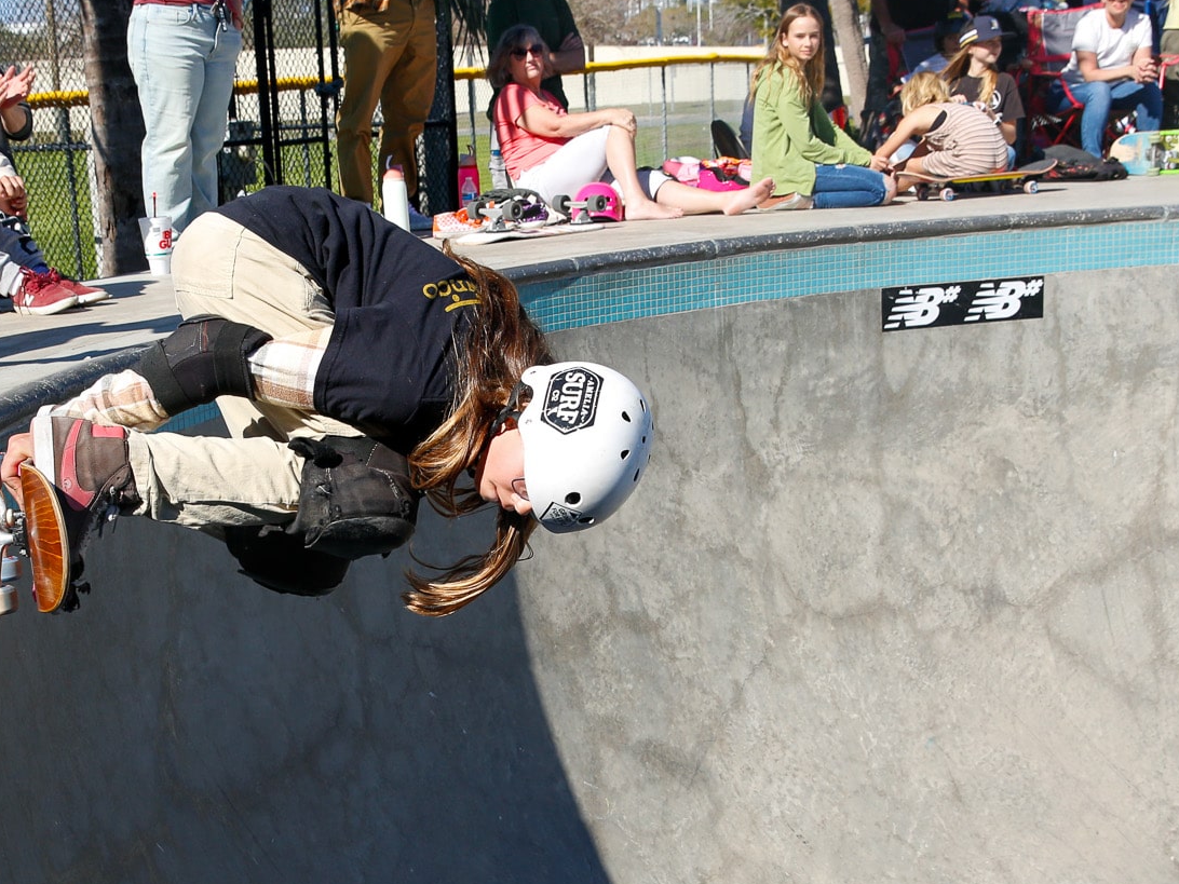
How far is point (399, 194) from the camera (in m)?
8.12
